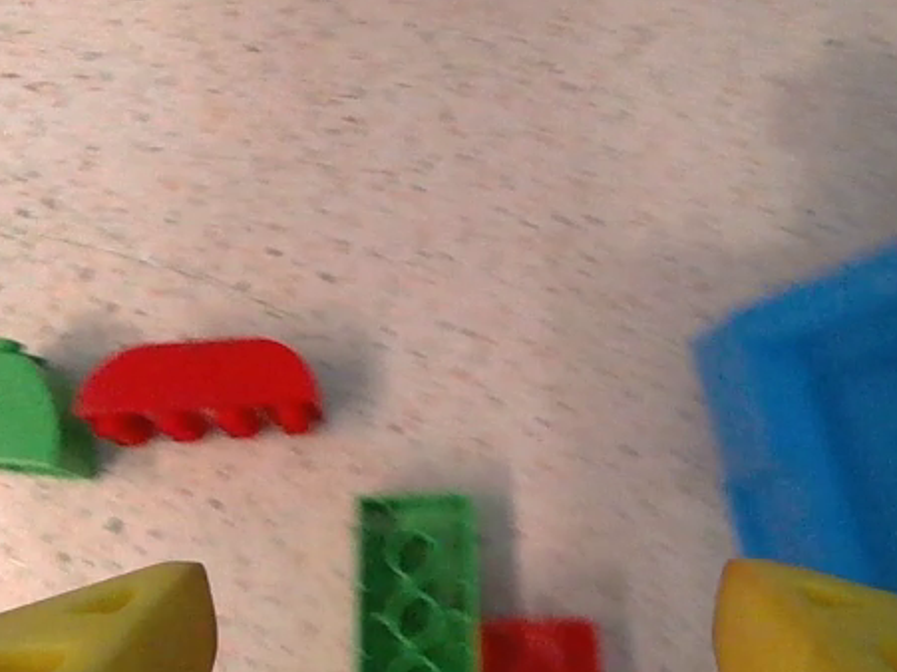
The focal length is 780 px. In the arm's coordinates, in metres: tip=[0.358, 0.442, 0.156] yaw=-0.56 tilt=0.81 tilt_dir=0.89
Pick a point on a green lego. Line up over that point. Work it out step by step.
Green lego: at (414, 621)
Going straight down, the gripper lands at: (407, 595)
Gap right in the picture: about 0.001 m
Gap up in the picture: about -0.006 m
Picture right, in the arm's axes = (cos(yaw), sin(yaw)) = (cos(-0.56), sin(-0.56)) = (0.847, -0.531)
Picture up, in the arm's axes = (-sin(yaw), cos(yaw)) = (0.531, 0.847)
Move = gap right * picture right + gap up * picture up = 0.001 * (0.847, -0.531) + (-0.006) * (0.531, 0.847) = (-0.002, -0.006) m
New position = tip + move = (0.358, 0.442) + (-0.002, -0.006) = (0.356, 0.436) m
Length of the move = sqrt((-0.002)^2 + (-0.006)^2) = 0.006 m
Lined up already (within 0.02 m)? 0.006 < 0.02, so yes
